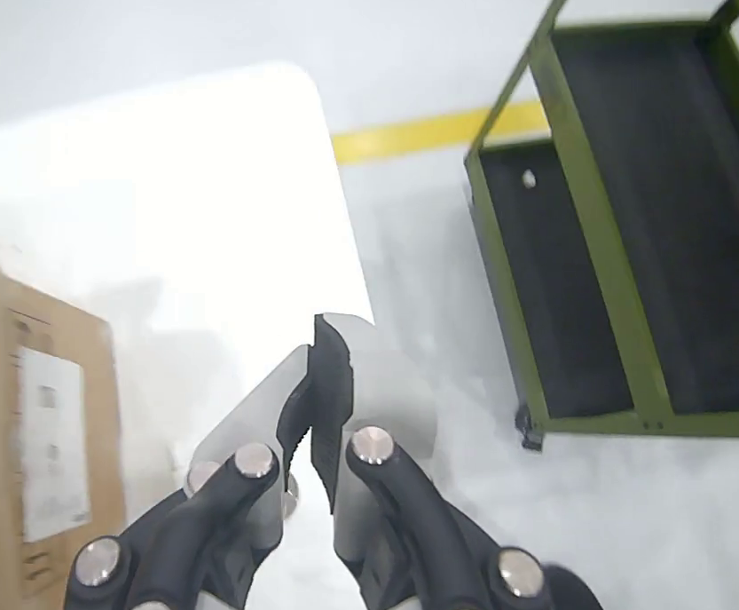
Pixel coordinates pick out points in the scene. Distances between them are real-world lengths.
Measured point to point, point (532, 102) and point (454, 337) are 70 centimeters apart.
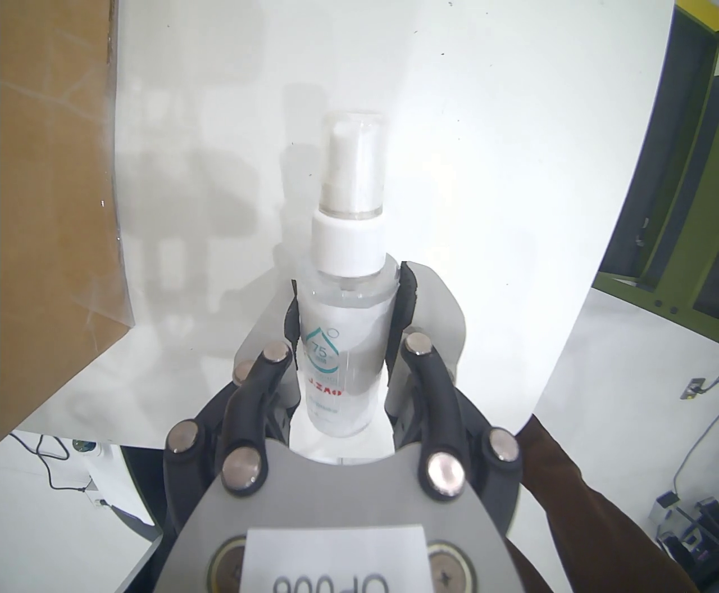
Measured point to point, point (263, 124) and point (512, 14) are 13 centimeters apart.
